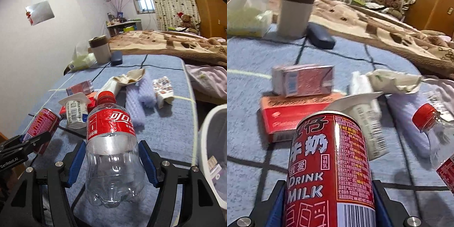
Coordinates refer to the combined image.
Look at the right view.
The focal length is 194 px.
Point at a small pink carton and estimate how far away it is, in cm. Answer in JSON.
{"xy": [304, 80], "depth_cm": 23.0}
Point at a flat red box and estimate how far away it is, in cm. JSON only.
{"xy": [284, 115], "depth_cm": 20.9}
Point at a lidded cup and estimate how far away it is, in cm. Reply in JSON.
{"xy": [297, 10], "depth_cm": 37.8}
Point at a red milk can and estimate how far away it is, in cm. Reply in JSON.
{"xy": [330, 183], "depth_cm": 8.9}
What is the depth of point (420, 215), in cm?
18.1
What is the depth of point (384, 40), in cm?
87.3
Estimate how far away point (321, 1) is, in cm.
117.8
